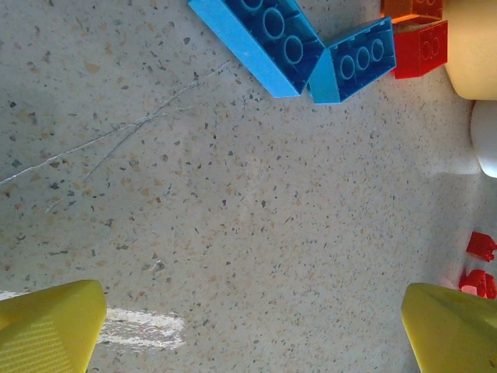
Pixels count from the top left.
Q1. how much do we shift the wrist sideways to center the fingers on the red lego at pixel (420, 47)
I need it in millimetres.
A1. Right by 120 millimetres

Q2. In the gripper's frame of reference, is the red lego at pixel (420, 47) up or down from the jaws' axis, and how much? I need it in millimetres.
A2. Up by 64 millimetres

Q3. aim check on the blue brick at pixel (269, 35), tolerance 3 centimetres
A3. No

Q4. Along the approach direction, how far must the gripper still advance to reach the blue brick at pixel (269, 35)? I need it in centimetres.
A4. 8.3 centimetres

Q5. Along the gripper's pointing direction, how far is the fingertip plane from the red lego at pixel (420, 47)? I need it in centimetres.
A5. 17.3 centimetres

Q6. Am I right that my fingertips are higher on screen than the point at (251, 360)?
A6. Yes

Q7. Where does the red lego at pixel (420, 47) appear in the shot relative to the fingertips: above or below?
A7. Above

